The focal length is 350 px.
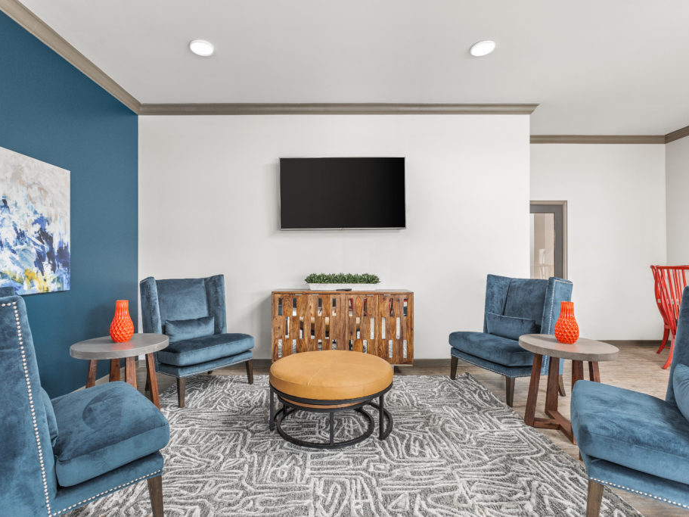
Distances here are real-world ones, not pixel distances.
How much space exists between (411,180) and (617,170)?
3.12 m

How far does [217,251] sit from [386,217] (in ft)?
6.21

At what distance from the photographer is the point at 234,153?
382cm

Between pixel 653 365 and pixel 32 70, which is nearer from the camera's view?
pixel 32 70

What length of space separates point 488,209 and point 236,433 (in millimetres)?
3309

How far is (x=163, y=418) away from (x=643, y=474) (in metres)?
1.91

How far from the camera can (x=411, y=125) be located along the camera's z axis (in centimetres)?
387

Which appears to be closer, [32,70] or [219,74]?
[32,70]

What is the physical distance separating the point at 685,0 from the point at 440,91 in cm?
175

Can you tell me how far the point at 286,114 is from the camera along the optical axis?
151 inches

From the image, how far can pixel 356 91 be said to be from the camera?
11.6 feet

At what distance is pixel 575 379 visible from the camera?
2330mm

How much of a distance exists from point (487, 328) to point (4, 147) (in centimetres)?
392

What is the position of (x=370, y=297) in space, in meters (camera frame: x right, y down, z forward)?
(0.26, 0.38, 3.44)

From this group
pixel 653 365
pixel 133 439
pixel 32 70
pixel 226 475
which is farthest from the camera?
pixel 653 365

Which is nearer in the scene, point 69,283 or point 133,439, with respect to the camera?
point 133,439

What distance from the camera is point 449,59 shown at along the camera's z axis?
2.97 meters

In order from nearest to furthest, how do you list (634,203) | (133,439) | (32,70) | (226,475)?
1. (133,439)
2. (226,475)
3. (32,70)
4. (634,203)

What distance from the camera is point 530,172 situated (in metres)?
4.83

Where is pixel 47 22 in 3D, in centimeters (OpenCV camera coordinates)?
(-213, -169, 245)

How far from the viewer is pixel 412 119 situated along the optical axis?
12.7 ft

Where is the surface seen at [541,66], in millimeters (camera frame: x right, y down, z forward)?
(1722, -1678, 3089)

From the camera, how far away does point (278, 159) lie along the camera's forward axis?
3.83 metres
